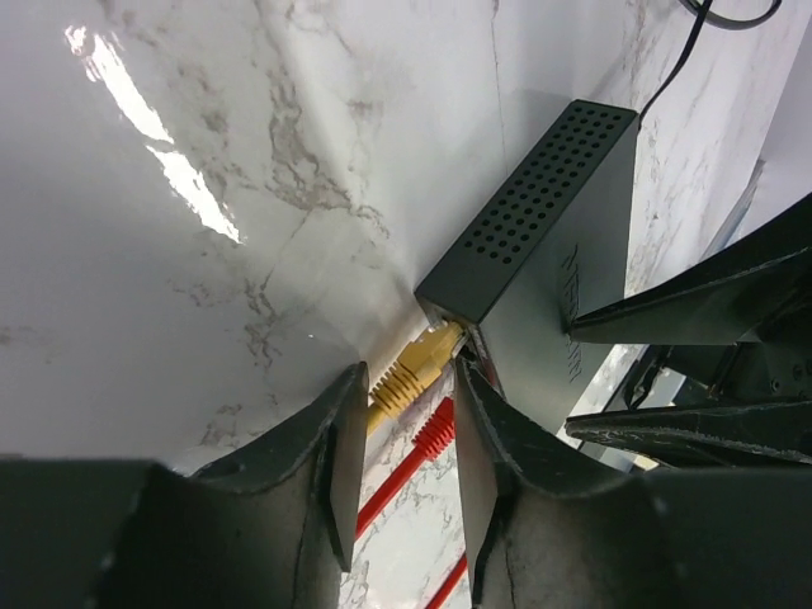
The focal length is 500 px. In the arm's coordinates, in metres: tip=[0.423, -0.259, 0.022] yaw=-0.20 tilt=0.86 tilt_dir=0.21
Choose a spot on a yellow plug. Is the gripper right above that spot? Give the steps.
Yellow plug: at (419, 364)
Going straight down, the gripper lands at: (406, 368)
Error right in the picture ≈ 0.004 m
Error up in the picture ≈ 0.000 m
Picture right, in the arm's axes = (cos(yaw), sin(yaw)) = (cos(-0.20), sin(-0.20)) = (0.980, -0.199)
Picture up, in the arm's axes = (-sin(yaw), cos(yaw)) = (0.199, 0.980)
Move = error right × picture right + error up × picture up = 0.004 × (0.980, -0.199) + 0.000 × (0.199, 0.980) = (0.004, -0.001) m
Goal = tip + move = (0.423, -0.259) + (0.004, -0.001) = (0.427, -0.260) m
Length of the move = √(0.004² + (-0.001)²) = 0.004 m
Lined up (within 0.02 m)? 0.004 < 0.02, so yes
